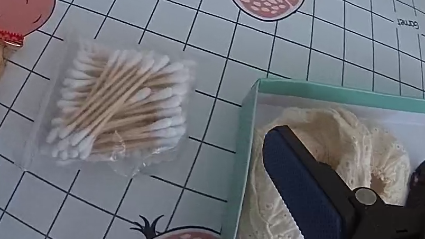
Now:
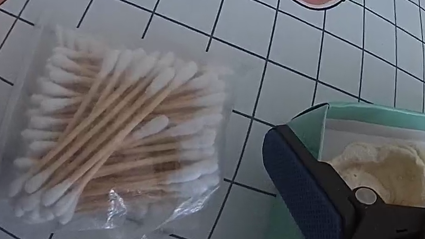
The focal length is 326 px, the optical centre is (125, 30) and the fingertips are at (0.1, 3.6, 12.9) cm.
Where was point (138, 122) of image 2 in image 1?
[132, 91]
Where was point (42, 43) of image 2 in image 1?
[69, 51]
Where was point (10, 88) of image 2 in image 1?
[47, 81]
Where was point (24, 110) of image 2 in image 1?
[58, 91]
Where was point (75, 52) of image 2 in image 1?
[92, 53]
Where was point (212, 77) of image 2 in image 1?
[179, 65]
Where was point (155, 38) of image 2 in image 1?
[146, 45]
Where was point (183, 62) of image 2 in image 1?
[160, 55]
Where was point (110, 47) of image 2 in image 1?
[114, 49]
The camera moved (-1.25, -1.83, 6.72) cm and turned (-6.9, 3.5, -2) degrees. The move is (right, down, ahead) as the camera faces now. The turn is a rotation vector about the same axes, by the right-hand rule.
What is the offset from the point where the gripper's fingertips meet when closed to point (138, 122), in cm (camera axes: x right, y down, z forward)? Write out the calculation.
In image 1: (132, 91)
Lens distortion: small
With the camera's turn undone = (132, 91) rotated by (6.9, -3.5, 2) degrees = (111, 51)
Disparity in y = 51 - 122 = -71 px
Pixels from centre = 51 - 30 = 21 px
Depth = (focal length * move down - pixels from centre * move ahead) / disparity = (326 * (-1.83) - 21 * 6.72) / (-71) = (-596.58 - 141.12) / (-71) = -737.7 / (-71) = 10.4 cm
Right of the camera = (x - centre x) * depth / focal length = (138 - 125) * 10.4 / 326 = 0.4 cm
Down from the camera = (y - centre y) * depth / focal length = (122 - 30) * 10.4 / 326 = 2.9 cm
Offset = (right, down, depth) - fingertips = (0.4, 2.9, 10.4) - (0.1, 3.6, 12.9) = (0.3, -0.7, -2.5) cm
Between the fingers? maybe
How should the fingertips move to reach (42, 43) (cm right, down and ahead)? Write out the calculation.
In image 1: (69, 51)
Lens distortion: small
With the camera's turn undone = (69, 51) rotated by (6.9, -3.5, 2) degrees = (48, 9)
Disparity in y = 9 - 43 = -34 px
Pixels from centre = 9 - 30 = -21 px
Depth = (focal length * move down - pixels from centre * move ahead) / disparity = (326 * (-1.83) - (-21) * 6.72) / (-34) = (-596.58 - (-141.12)) / (-34) = -455.46 / (-34) = 13.4 cm
Right of the camera = (x - centre x) * depth / focal length = (42 - 125) * 13.4 / 326 = -3.4 cm
Down from the camera = (y - centre y) * depth / focal length = (43 - 30) * 13.4 / 326 = 0.5 cm
Offset = (right, down, depth) - fingertips = (-3.4, 0.5, 13.4) - (0.1, 3.6, 12.9) = (-3.5, -3.1, 0.5) cm
Between the fingers? no
